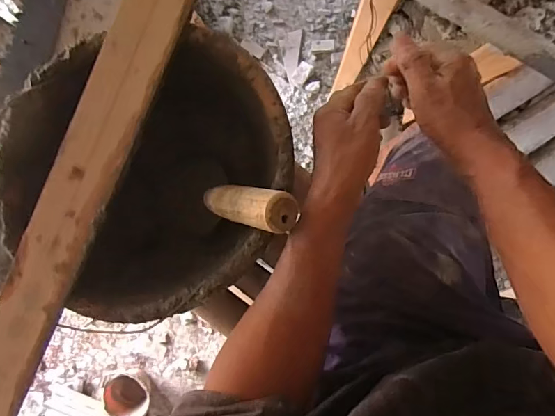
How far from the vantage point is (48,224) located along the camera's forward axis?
37.0 centimetres

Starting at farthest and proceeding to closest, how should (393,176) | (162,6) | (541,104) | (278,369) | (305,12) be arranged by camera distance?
(305,12) → (541,104) → (393,176) → (162,6) → (278,369)

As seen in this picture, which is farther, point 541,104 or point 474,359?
point 541,104

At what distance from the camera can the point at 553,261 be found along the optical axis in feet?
0.953

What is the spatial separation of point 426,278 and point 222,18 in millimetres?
2125

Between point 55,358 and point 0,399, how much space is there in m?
2.359

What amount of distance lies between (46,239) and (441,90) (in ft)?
1.206

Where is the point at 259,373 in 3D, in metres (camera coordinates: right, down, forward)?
(-0.014, 0.125, 0.314)

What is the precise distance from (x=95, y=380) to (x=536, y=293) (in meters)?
2.588

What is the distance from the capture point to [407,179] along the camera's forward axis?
1.622 feet

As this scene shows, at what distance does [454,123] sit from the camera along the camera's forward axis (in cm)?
34.8

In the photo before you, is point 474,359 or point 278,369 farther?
point 474,359

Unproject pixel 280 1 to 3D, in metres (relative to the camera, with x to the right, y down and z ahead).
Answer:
(0.012, -1.082, 2.191)

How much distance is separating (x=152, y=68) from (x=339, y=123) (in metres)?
0.168

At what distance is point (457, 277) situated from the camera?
46.1 cm

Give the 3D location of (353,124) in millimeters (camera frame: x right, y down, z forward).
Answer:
(63, -70, 353)

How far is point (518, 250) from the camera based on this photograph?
0.317m

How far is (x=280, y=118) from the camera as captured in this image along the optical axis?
0.377 m

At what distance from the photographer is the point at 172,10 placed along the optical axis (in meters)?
0.350

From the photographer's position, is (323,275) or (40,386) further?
(40,386)

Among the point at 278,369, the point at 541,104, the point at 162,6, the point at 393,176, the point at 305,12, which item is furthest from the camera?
the point at 305,12

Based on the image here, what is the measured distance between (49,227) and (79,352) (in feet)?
7.756

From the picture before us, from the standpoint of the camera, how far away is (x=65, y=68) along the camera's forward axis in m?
0.366
